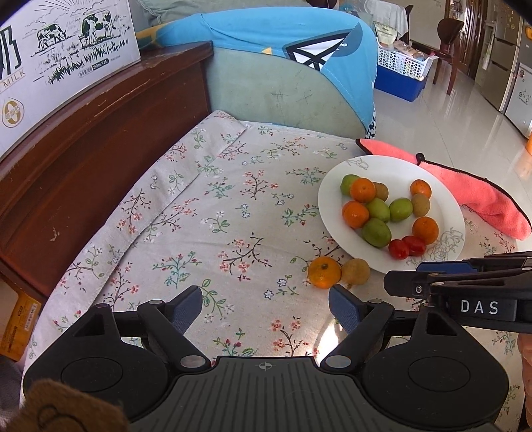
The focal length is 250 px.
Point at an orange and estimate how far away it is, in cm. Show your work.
Pixel: (324, 270)
Edge pixels: (312, 284), (335, 261)
Apparent size = sqrt((335 - 312)**2 + (284 - 261)**2) = 33 px
Physical size ~ 3.1 cm
Depth = focal length * physical size / apparent size = 250 * 3.1 / 33 = 23.5 cm
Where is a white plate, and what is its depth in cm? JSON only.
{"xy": [396, 173], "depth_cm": 32.8}
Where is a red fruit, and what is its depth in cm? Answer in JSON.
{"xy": [416, 245], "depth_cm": 23.6}
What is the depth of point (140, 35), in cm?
37.0
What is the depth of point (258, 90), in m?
0.41
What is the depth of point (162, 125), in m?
0.34
